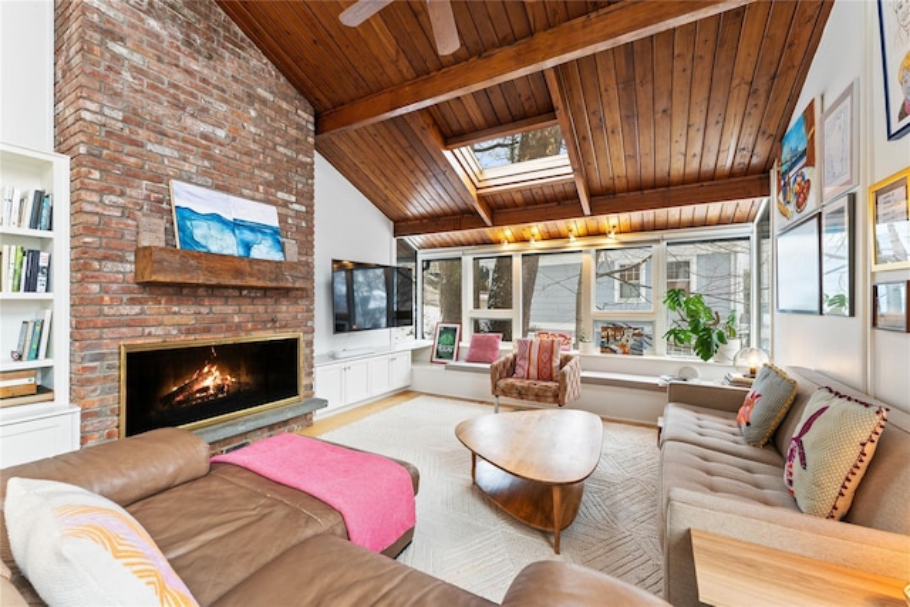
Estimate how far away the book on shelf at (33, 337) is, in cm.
227.1
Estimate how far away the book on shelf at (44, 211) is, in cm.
231.4
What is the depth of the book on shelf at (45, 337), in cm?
229.2
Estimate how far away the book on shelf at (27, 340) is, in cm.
226.2
